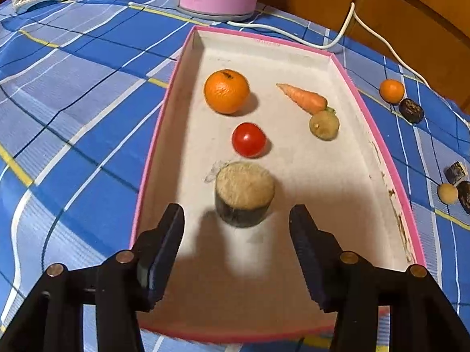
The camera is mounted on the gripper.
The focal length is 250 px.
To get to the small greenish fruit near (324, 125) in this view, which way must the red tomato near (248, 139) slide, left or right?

right

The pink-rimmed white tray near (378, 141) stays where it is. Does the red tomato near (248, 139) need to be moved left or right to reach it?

right

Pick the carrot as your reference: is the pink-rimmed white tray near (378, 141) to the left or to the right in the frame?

right

